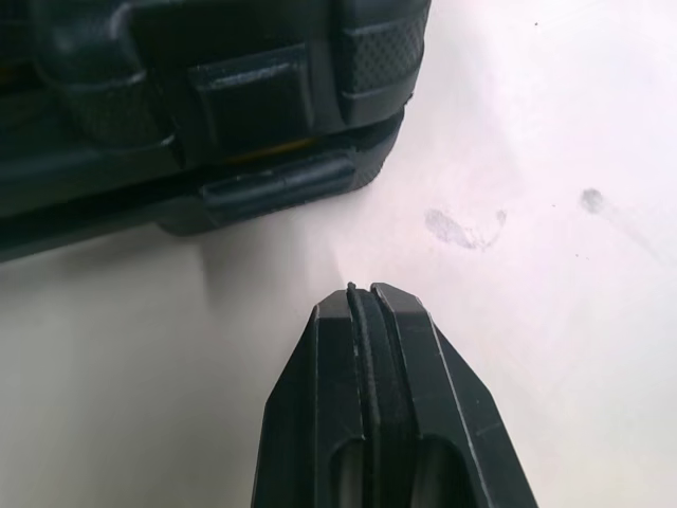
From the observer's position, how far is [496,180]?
127 mm

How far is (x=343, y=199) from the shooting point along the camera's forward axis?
0.121 meters

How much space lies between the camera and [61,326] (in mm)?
103

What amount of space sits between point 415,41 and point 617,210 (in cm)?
9.8

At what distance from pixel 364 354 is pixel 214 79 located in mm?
48

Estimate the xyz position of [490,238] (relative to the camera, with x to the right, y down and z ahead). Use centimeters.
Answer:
(4.4, -0.6, 12.1)

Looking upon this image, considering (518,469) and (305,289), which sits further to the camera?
(305,289)

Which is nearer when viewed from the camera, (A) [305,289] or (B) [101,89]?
(B) [101,89]

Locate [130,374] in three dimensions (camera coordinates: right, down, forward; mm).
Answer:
(-51, 28, 100)

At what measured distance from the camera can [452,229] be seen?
121mm

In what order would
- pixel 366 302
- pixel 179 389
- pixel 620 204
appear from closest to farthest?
pixel 366 302
pixel 179 389
pixel 620 204

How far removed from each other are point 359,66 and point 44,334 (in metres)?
0.098

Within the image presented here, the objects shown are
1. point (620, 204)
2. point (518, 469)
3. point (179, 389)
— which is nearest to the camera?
point (518, 469)

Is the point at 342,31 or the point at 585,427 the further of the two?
the point at 585,427

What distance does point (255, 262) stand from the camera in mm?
112

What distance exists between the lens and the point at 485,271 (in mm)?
118

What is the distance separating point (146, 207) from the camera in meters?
0.082

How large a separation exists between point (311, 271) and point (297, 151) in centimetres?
3.8

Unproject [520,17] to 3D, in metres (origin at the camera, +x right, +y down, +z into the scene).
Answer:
(0.065, -0.086, 0.145)

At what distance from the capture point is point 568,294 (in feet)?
0.388

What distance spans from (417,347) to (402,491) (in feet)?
0.069

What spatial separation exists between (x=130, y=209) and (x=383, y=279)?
65 mm

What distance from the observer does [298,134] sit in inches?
2.80
